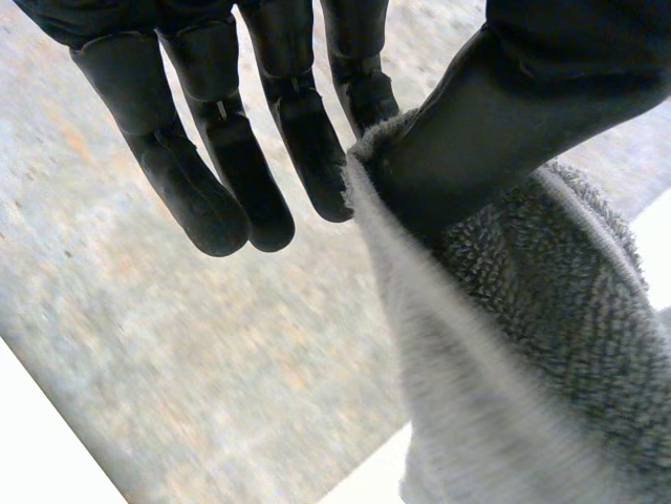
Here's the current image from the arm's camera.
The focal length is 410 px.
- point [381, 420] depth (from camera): 556 millimeters.
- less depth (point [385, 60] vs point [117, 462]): Point [117, 462].
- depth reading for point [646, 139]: 633 millimeters.
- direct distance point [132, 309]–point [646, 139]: 798 millimeters.
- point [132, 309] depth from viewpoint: 543 millimeters.
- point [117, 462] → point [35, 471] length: 91 millimeters.
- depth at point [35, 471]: 457 millimeters.
